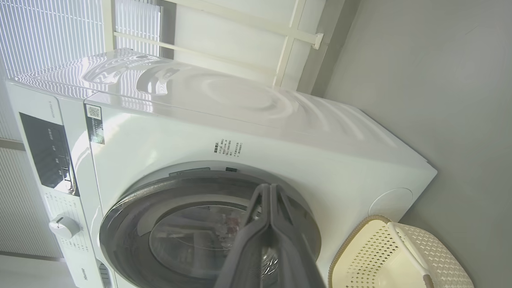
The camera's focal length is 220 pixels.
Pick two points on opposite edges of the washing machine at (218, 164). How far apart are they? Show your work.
Real size ~ 88.0 cm
Edge pixels: (43, 201), (385, 129)
Size in the image = sqrt((385 - 43)**2 + (201 - 129)**2) = 349 px
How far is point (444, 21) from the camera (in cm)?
52.9
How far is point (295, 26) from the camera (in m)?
1.119
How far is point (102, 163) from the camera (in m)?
0.388
